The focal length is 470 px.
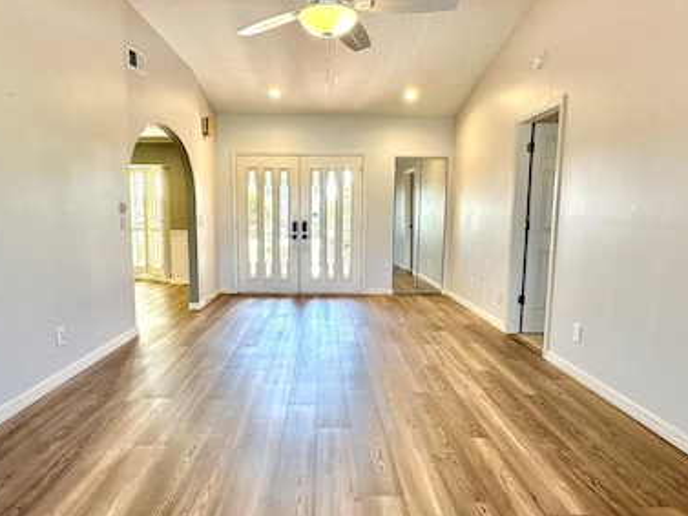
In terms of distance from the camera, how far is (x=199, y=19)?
461 cm

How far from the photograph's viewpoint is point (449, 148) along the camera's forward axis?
23.5 ft

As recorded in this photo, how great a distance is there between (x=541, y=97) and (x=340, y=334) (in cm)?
290

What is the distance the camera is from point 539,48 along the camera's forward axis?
14.4ft

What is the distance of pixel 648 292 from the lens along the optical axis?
2.90 metres

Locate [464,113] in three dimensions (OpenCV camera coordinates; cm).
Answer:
(163, -197, 663)

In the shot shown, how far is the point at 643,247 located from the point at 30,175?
12.6 feet

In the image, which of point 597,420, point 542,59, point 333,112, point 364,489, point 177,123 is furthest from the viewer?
point 333,112

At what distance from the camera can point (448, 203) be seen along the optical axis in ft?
23.6

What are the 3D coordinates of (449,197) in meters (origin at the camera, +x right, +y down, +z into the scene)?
(1.56, -0.89, 7.17)

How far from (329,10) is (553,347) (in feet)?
10.2

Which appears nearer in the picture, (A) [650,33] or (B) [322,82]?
(A) [650,33]

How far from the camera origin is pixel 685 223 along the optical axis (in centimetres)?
263

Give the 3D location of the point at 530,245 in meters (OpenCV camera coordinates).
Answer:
(1.89, -0.12, 4.93)

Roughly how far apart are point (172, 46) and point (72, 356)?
3475 millimetres

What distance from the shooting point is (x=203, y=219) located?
20.5 ft

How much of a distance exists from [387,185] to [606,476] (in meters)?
5.38

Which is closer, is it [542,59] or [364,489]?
[364,489]

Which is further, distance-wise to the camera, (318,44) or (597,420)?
(318,44)

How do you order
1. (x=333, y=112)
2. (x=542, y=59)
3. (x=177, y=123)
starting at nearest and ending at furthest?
(x=542, y=59)
(x=177, y=123)
(x=333, y=112)

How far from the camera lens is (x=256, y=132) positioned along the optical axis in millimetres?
7017

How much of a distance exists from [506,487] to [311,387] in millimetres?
1529

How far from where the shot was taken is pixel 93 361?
146 inches
